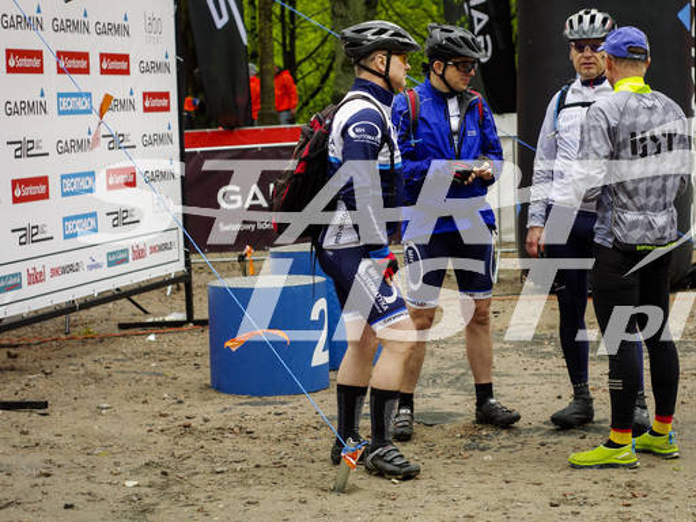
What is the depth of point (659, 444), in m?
7.43
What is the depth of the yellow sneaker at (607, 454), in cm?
723.5
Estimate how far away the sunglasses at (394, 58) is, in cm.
712.0
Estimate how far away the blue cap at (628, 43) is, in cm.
725.0
